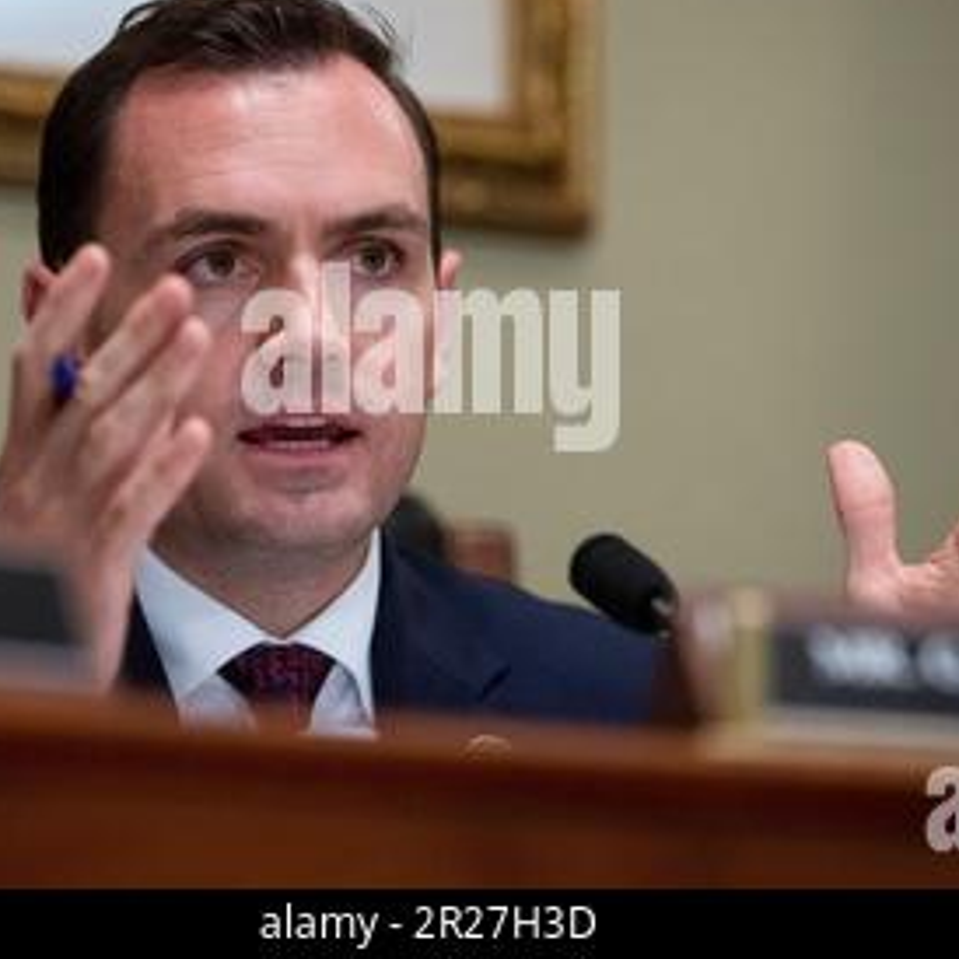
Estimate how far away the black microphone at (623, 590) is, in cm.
298.9
